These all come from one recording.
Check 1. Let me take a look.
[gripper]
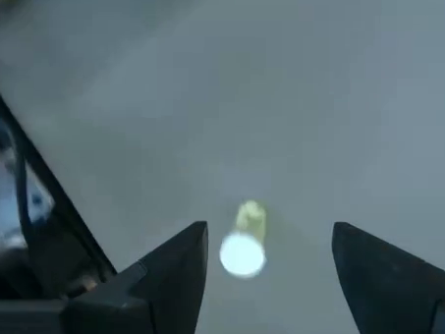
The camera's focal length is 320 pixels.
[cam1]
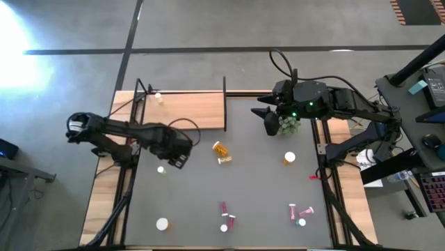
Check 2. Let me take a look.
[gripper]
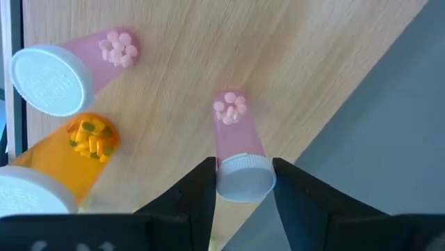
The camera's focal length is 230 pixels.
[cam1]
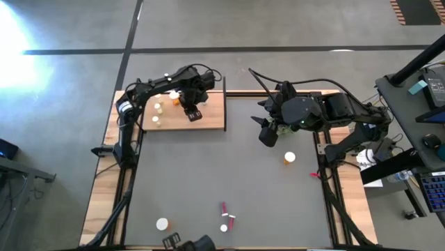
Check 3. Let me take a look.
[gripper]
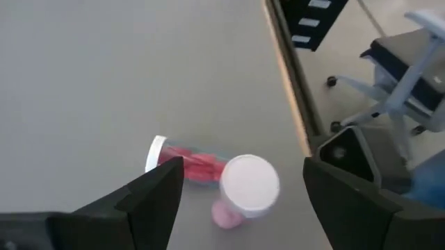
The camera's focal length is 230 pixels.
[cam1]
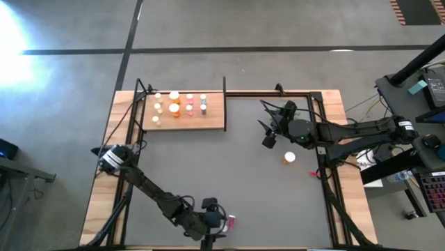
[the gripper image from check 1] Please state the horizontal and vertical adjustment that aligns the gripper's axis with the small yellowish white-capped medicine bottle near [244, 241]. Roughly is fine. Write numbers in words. Left: one centimetre and down: four centimetres.
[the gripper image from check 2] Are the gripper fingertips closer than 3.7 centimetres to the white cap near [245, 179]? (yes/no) Yes.
